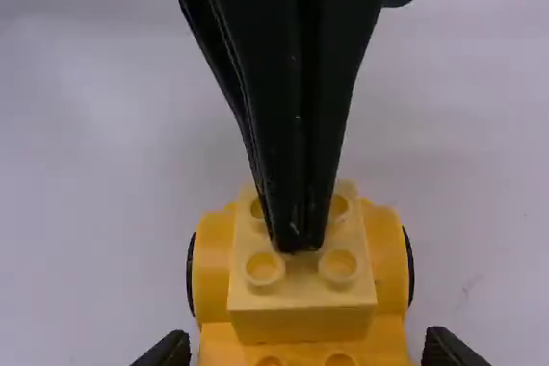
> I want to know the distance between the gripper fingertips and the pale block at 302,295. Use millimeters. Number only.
24
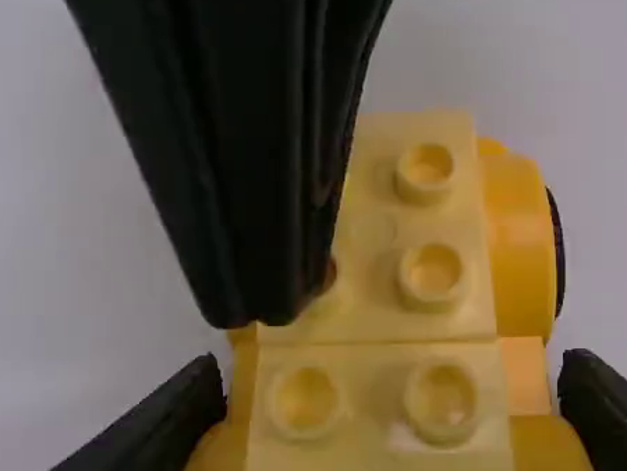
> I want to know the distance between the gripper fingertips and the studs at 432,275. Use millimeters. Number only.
34
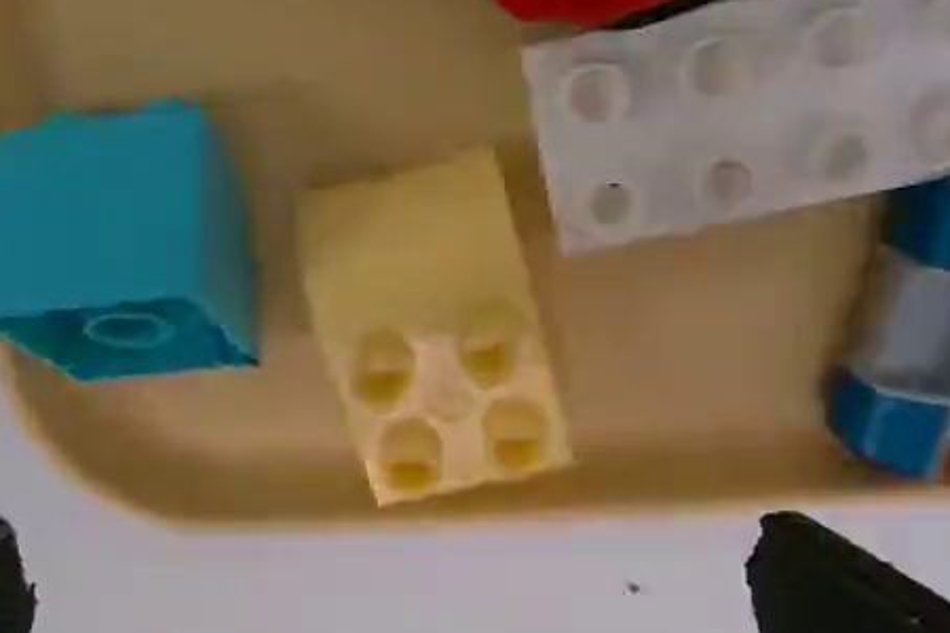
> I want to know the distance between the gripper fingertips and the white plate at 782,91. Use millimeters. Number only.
79
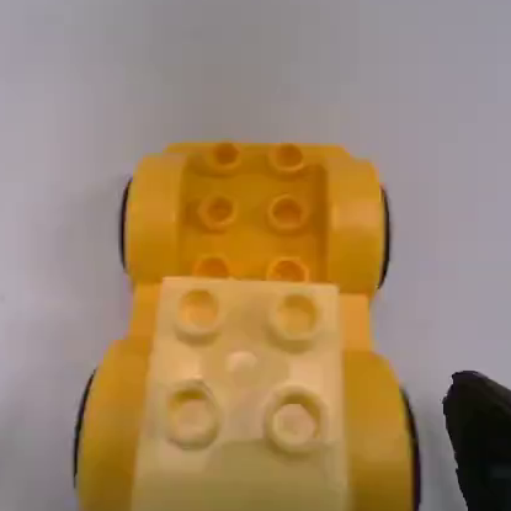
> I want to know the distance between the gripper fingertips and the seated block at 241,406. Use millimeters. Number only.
19
